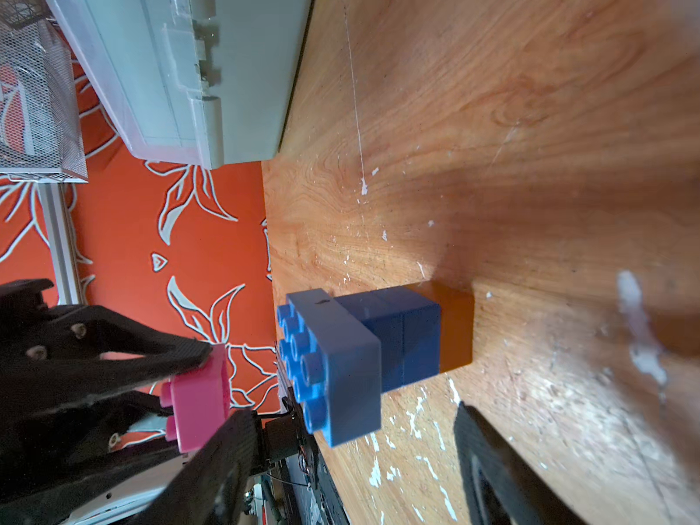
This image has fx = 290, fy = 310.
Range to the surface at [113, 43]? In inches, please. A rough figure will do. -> Around 11 inches.
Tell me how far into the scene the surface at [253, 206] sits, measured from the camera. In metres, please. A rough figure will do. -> Roughly 0.75 metres from the viewpoint.
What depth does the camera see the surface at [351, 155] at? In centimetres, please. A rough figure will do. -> Looks like 24 centimetres.
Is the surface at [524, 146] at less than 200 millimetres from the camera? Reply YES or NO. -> YES
